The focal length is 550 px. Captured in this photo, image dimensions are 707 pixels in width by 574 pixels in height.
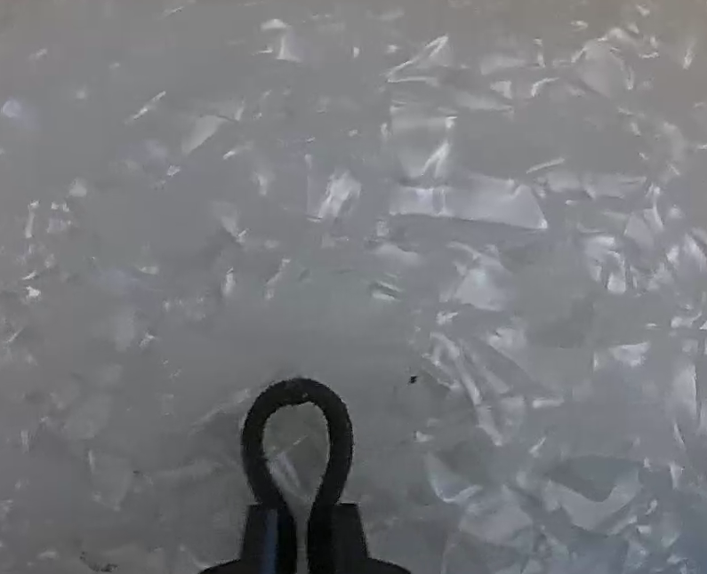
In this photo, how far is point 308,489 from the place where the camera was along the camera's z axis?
97mm

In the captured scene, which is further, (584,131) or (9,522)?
(584,131)

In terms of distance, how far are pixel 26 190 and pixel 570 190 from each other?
125mm

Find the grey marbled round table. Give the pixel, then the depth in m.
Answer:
(207,176), 0.113 m

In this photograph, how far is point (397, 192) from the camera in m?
0.111

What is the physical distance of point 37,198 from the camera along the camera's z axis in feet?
0.372

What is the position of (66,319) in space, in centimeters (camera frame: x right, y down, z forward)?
(-6.1, 0.5, 10.5)

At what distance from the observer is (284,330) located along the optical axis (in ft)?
0.339

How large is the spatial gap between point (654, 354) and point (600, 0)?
100mm

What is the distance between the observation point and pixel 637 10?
12.9 centimetres

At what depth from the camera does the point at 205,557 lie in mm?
91

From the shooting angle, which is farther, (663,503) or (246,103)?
(246,103)

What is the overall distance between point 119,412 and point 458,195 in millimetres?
82

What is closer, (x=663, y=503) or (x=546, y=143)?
(x=663, y=503)

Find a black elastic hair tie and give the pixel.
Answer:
(341,429)

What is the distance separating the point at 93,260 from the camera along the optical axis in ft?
0.355

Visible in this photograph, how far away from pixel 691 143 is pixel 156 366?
13.7 centimetres

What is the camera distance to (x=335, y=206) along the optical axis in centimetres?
11.0

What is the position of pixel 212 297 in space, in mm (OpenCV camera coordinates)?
(-28, 2, 105)
